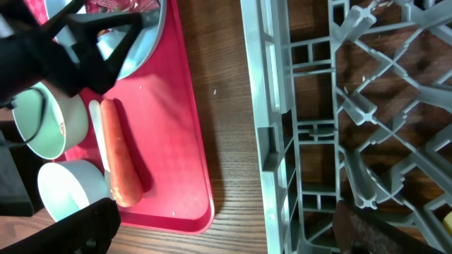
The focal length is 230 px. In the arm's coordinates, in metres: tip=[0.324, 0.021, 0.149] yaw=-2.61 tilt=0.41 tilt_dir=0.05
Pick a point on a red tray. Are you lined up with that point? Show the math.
Red tray: at (152, 95)
Spot straight below the gripper: (256, 160)
Gap right in the image ≈ -0.159 m
Gap up in the image ≈ 0.024 m
Image right, in the arm's axes = (cos(yaw), sin(yaw)) = (cos(-2.61), sin(-2.61)) = (-0.862, -0.507)
Image up, in the arm's axes = (-sin(yaw), cos(yaw)) = (0.507, -0.862)
Move = gap right * image right + gap up * image up = -0.159 * (-0.862, -0.507) + 0.024 * (0.507, -0.862) = (0.149, 0.060) m
New position = tip + move = (0.324, 0.021) + (0.149, 0.060) = (0.473, 0.081) m
Length of the move = sqrt(0.149^2 + 0.060^2) = 0.161 m
Lined up (within 0.02 m)? 0.161 >= 0.02, so no
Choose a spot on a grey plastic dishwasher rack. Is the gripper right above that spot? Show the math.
Grey plastic dishwasher rack: at (280, 127)
Spot straight below the gripper: (256, 160)
Gap right in the image ≈ 0.010 m
Gap up in the image ≈ 0.017 m
Image right, in the arm's axes = (cos(yaw), sin(yaw)) = (cos(-2.61), sin(-2.61)) = (-0.862, -0.507)
Image up, in the arm's axes = (-sin(yaw), cos(yaw)) = (0.507, -0.862)
Move = gap right * image right + gap up * image up = 0.010 * (-0.862, -0.507) + 0.017 * (0.507, -0.862) = (0.000, -0.020) m
New position = tip + move = (0.324, 0.021) + (0.000, -0.020) = (0.324, 0.001) m
Length of the move = sqrt(0.000^2 + (-0.020)^2) = 0.02000 m
Lined up (within 0.02 m)? 0.02000 >= 0.02, so no
